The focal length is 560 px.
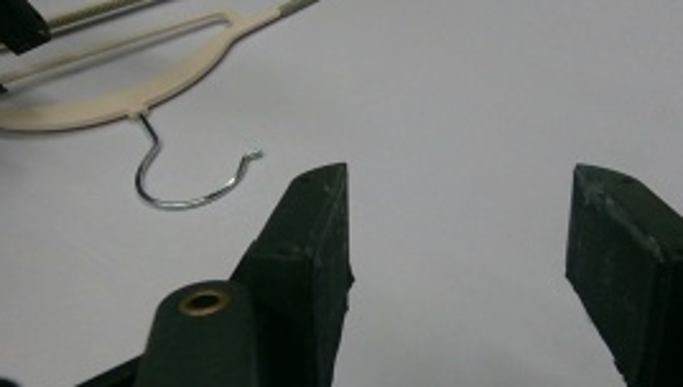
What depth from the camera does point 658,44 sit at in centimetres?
28.4

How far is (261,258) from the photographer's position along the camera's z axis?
0.075m

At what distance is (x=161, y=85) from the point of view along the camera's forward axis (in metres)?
0.303

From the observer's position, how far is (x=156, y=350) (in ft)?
0.213

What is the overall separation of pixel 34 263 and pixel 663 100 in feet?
0.922

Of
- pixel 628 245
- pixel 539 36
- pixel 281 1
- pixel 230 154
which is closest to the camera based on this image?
pixel 628 245

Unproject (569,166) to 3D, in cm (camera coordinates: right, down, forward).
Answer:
(9.7, -1.1, 22.5)

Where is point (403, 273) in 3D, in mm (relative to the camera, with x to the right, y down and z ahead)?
(23, 29, 198)

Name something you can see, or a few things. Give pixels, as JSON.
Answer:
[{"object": "hanger", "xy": [118, 103]}]

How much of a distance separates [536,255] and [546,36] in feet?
0.534

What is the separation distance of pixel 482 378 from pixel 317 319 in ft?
0.355

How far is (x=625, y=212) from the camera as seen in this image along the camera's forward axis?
0.257 ft

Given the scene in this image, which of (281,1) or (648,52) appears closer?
(648,52)

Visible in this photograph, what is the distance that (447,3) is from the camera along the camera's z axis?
344mm

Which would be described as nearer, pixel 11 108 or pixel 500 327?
pixel 500 327

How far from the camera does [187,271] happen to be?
0.213 meters

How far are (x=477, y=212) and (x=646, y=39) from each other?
16.7 centimetres

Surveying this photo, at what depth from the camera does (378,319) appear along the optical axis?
187mm
